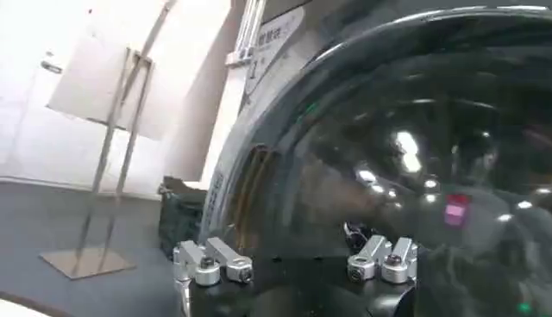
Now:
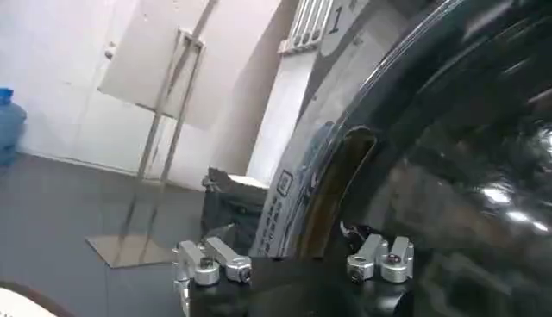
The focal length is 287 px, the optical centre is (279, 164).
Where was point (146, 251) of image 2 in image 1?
[104, 260]
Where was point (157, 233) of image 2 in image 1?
[114, 243]
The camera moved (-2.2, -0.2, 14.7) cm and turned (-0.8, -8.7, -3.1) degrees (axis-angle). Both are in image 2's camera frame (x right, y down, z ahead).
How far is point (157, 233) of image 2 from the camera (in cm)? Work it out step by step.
Same point in image 1: (114, 243)
Lens distortion: small
Corrected for the turn = (114, 243) rotated by (0.8, 8.7, 3.1) degrees = (165, 226)
Shift in x = 165 − 157 = 8 px, too small to triangulate
Depth ≈ 154.6 cm
